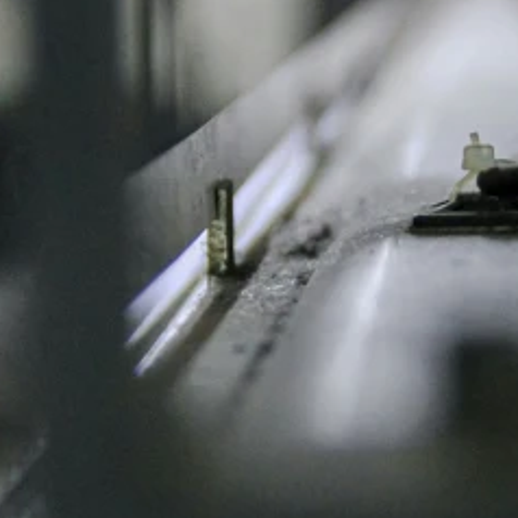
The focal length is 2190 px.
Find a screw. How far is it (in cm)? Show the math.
Pixel: (220, 231)
Edges: (220, 277), (223, 179)
Size in pixels = √((223 - 220)² + (277 - 179)²) = 98 px
Real size ≈ 2.1 cm
Depth = focal length · real size / size in pixels = 2190 · 2.1 / 98 = 46.9 cm
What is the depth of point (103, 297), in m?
0.346
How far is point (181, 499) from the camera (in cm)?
34.2
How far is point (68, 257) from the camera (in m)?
0.341
